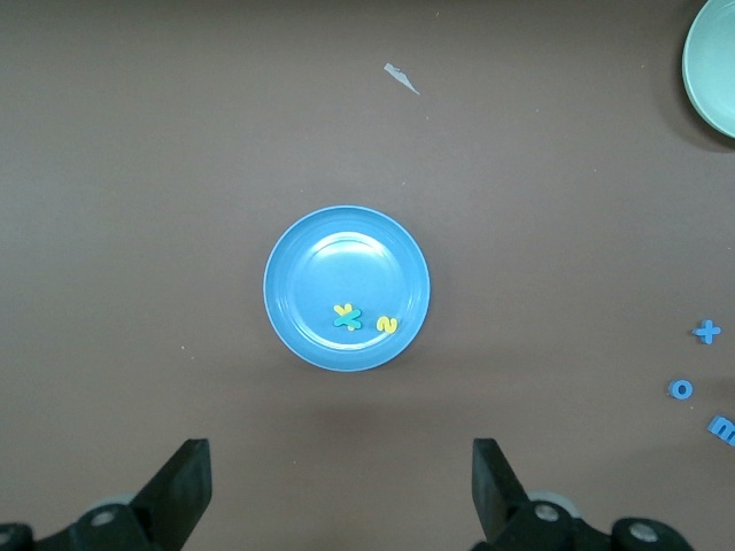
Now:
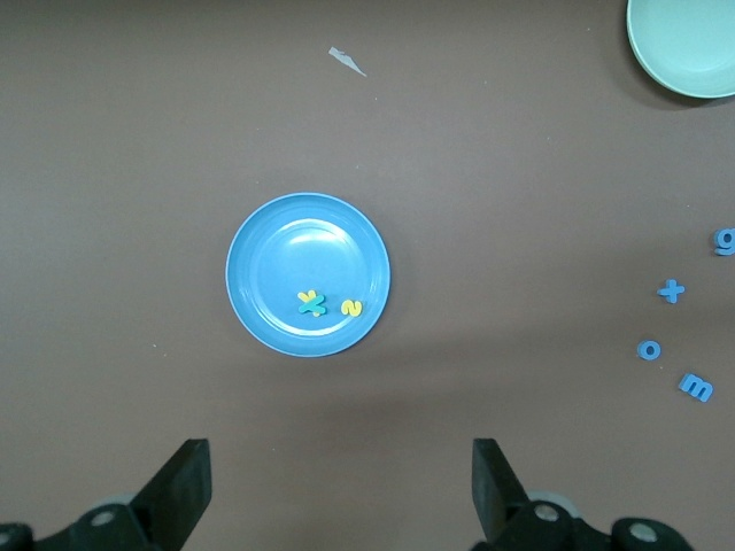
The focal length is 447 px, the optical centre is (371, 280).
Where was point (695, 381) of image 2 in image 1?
[725, 424]
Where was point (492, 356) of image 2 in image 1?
[523, 383]
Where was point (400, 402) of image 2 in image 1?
[427, 423]
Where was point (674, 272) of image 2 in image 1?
[711, 313]
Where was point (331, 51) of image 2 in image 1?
[386, 67]
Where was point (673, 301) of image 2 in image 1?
[708, 342]
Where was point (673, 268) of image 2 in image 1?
[711, 308]
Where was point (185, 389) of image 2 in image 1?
[210, 395]
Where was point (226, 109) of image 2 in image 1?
[277, 116]
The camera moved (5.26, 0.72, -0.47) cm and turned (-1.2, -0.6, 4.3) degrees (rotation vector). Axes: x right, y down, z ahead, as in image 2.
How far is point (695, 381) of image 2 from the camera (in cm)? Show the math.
Same point in image 1: (725, 424)
Lens distortion: small
Without the rotation = (725, 424) rotated by (1.2, 0.6, -4.3) degrees = (740, 388)
Disparity in x = 740 - 695 = 45 px
Pixels from centre = 740 - 371 = 369 px
Depth = (focal length * move right - pixels from centre * move ahead) / disparity = (447 * 5.26 - 369 * (-0.47)) / 45 = (2351.22 - (-173.43)) / 45 = 2524.65 / 45 = 56.1 cm
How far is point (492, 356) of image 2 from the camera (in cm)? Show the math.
Same point in image 1: (523, 383)
Lens distortion: small
Without the rotation = (523, 383) rotated by (1.2, 0.6, -4.3) degrees = (535, 362)
Disparity in x = 535 - 492 = 43 px
Pixels from centre = 535 - 371 = 164 px
Depth = (focal length * move right - pixels from centre * move ahead) / disparity = (447 * 5.26 - 164 * (-0.47)) / 43 = (2351.22 - (-77.08)) / 43 = 2428.3 / 43 = 56.5 cm
